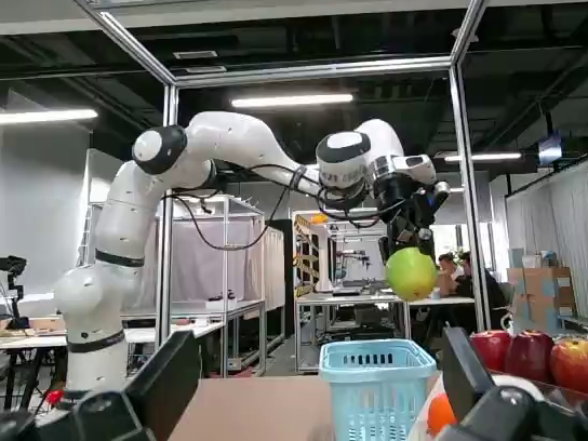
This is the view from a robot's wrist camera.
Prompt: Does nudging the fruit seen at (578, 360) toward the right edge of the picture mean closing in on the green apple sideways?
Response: No

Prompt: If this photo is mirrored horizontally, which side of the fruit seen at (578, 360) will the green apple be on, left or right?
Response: Right

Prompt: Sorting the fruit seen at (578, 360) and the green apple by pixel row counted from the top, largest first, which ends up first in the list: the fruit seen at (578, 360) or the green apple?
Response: The fruit

